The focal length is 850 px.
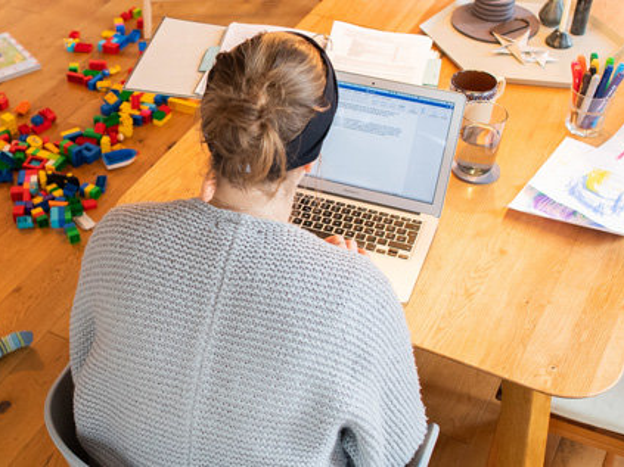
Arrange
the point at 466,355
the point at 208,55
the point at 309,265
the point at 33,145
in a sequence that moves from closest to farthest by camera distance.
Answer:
the point at 309,265
the point at 466,355
the point at 208,55
the point at 33,145

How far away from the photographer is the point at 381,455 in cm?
121

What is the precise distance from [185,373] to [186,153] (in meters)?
0.72

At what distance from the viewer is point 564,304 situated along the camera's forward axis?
1441 millimetres

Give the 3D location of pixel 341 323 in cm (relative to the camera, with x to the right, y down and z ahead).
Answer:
(4, 11, 108)

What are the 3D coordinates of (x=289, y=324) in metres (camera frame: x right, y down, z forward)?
(-0.03, 0.11, 1.06)

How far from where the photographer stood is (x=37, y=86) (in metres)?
3.13

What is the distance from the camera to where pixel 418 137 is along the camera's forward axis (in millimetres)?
1506

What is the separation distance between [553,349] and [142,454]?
25.9 inches

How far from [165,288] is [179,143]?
72 centimetres

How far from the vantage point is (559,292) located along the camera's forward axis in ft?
4.79

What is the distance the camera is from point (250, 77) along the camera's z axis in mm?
1094

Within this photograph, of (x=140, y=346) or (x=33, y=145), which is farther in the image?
(x=33, y=145)

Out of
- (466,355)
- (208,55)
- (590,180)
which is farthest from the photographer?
(208,55)

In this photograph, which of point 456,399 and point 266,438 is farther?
point 456,399

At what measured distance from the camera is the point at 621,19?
6.99 ft

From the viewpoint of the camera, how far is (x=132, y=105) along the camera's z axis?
9.94 ft

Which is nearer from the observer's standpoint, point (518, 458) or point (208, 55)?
point (518, 458)

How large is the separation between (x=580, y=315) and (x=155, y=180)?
0.81 m

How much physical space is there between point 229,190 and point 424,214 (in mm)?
490

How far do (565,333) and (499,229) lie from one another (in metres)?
0.25

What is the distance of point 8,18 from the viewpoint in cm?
348

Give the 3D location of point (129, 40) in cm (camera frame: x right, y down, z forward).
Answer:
(-73, -78, 337)
